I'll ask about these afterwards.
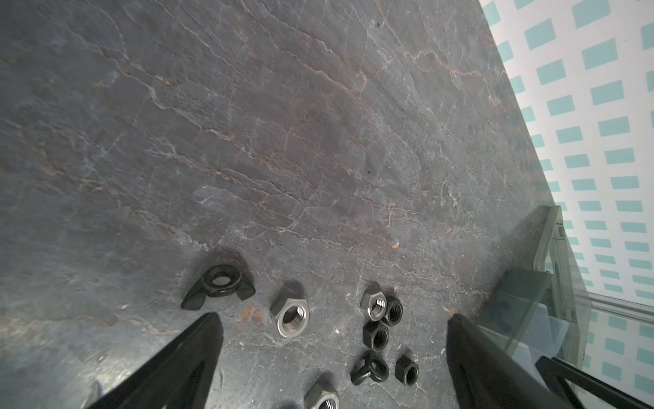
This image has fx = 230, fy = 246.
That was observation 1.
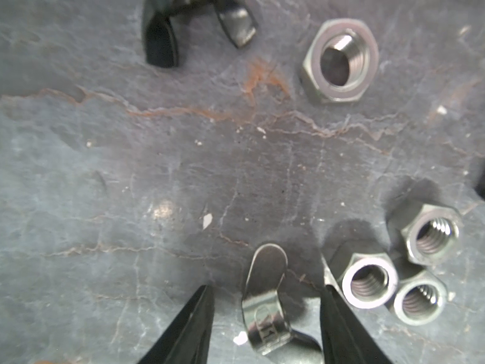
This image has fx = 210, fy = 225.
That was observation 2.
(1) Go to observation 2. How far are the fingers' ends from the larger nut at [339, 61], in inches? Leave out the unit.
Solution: 3.9
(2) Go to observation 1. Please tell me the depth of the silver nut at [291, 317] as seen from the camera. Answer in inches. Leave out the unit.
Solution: 6.4
